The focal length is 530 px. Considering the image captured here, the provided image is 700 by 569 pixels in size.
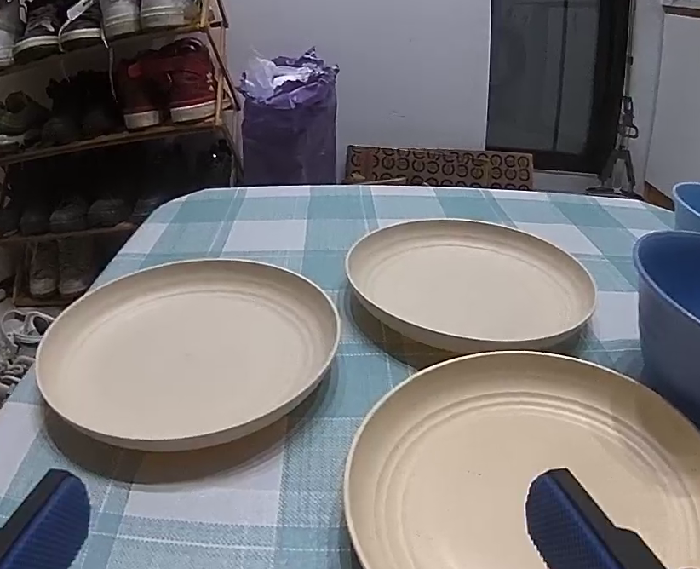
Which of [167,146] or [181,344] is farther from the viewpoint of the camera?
[167,146]

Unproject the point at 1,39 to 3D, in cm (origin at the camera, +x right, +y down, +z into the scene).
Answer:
(-72.7, -54.4, 84.4)

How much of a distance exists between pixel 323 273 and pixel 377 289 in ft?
0.181

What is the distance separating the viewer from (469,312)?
0.389 m

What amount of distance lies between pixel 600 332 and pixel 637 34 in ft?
6.436

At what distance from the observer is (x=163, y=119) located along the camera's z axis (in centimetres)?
102.5

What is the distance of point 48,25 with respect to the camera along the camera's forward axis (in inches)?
34.32

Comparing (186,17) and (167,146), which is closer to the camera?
(186,17)

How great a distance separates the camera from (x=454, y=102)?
1.265 metres

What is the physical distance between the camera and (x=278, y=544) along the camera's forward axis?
8.32 inches

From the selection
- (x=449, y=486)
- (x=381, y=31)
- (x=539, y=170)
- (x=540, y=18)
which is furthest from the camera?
(x=539, y=170)

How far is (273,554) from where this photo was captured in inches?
8.11

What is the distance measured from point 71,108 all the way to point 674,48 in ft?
6.843

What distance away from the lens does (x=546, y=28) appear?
1752 millimetres

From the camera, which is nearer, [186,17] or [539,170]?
[186,17]

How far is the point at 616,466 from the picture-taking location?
0.240 m

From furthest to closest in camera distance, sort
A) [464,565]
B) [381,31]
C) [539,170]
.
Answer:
[539,170], [381,31], [464,565]

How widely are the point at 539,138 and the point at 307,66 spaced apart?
3.998ft

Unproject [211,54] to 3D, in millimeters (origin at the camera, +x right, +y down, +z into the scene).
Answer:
(-291, -505, 1034)

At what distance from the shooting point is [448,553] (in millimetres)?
202

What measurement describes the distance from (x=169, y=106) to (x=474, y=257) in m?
0.819

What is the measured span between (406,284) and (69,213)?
964mm

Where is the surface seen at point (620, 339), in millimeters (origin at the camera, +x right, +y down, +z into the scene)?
(207, 38, 359)
